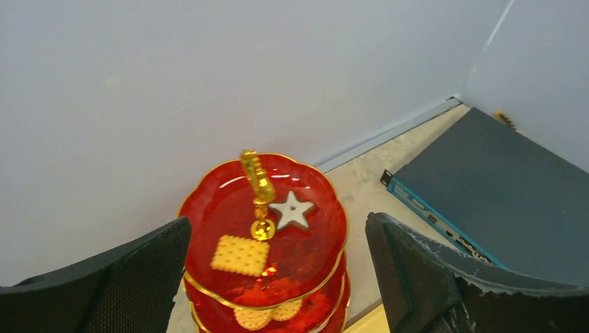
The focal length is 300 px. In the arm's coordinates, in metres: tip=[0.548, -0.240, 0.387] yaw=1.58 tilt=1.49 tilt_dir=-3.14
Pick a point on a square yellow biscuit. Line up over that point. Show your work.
Square yellow biscuit: at (239, 257)
Spot straight below the gripper: (288, 292)
Error right in the image ≈ -0.045 m
Error up in the image ≈ 0.031 m
Image right, in the arm's axes = (cos(yaw), sin(yaw)) = (cos(1.58), sin(1.58)) = (-0.009, 1.000)
Image up, in the arm's axes = (-sin(yaw), cos(yaw)) = (-1.000, -0.009)
Move = error right * image right + error up * image up = -0.045 * (-0.009, 1.000) + 0.031 * (-1.000, -0.009) = (-0.031, -0.045) m
New position = tip + move = (0.548, -0.240) + (-0.031, -0.045) = (0.517, -0.285) m
Distance to move = sqrt((-0.031)^2 + (-0.045)^2) = 0.055 m
Lined up already (within 0.02 m)? 0.055 >= 0.02, so no
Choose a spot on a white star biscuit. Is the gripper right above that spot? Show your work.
White star biscuit: at (291, 209)
Spot straight below the gripper: (288, 292)
Error right in the image ≈ 0.002 m
Error up in the image ≈ 0.080 m
Image right, in the arm's axes = (cos(yaw), sin(yaw)) = (cos(1.58), sin(1.58)) = (-0.009, 1.000)
Image up, in the arm's axes = (-sin(yaw), cos(yaw)) = (-1.000, -0.009)
Move = error right * image right + error up * image up = 0.002 * (-0.009, 1.000) + 0.080 * (-1.000, -0.009) = (-0.080, 0.001) m
New position = tip + move = (0.548, -0.240) + (-0.080, 0.001) = (0.468, -0.239) m
Distance to move = sqrt((-0.080)^2 + 0.001^2) = 0.080 m
Lined up (within 0.02 m)? 0.080 >= 0.02, so no
